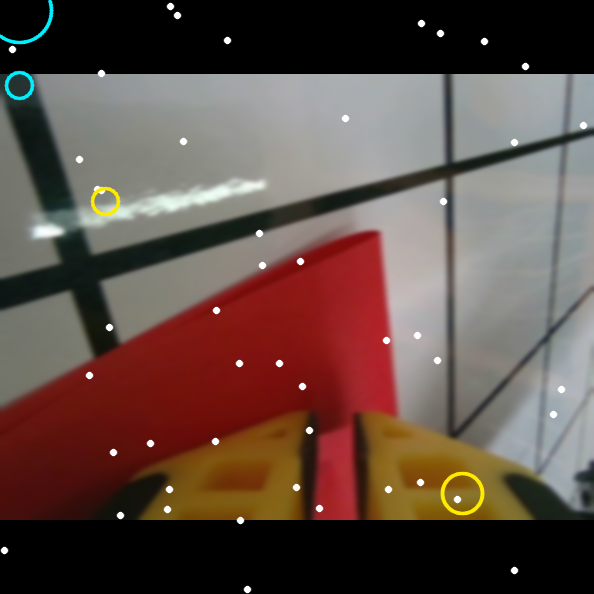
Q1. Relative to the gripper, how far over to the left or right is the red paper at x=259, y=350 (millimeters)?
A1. It comes to 15 mm left.

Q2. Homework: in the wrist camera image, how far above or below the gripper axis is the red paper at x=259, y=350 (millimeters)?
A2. That's 25 mm up, gripper frame.

